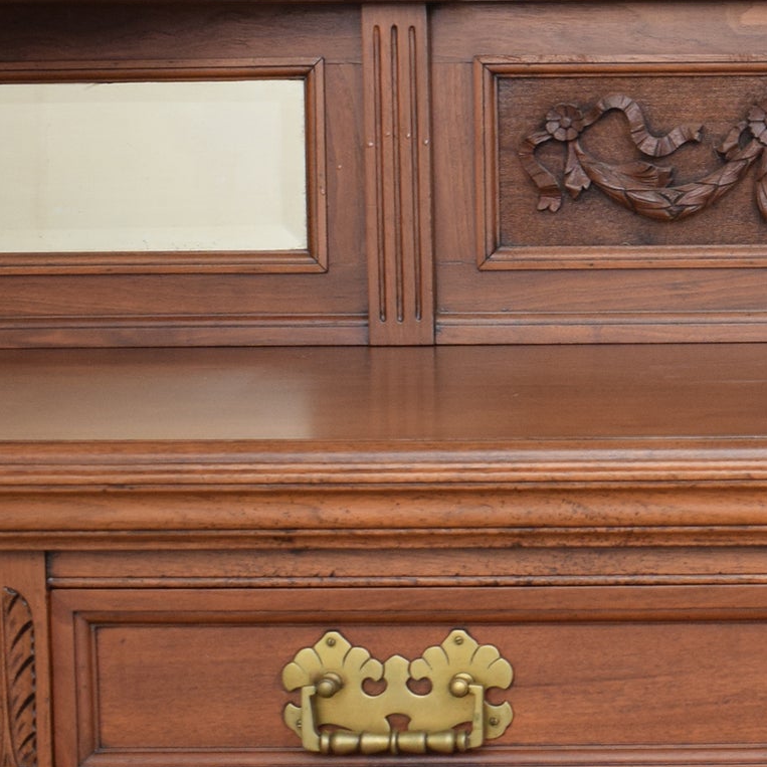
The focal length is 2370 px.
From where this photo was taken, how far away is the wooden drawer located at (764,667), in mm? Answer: 1216 millimetres
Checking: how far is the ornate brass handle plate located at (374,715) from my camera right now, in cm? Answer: 121.4 centimetres
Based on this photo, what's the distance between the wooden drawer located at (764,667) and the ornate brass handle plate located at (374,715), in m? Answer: 0.201 metres
